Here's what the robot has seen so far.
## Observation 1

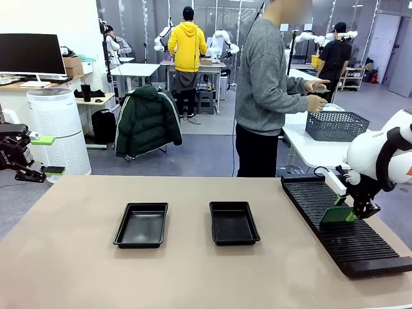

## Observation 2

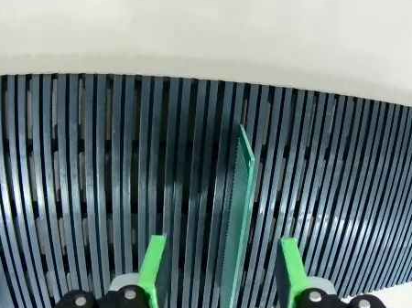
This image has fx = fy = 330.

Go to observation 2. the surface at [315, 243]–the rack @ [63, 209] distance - 7 inches
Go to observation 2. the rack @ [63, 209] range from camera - 8 inches
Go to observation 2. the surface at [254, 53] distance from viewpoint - 8 inches
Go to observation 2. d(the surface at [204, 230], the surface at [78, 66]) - 5 inches
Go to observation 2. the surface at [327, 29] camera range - 8 inches
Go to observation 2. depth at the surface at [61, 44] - 7 inches
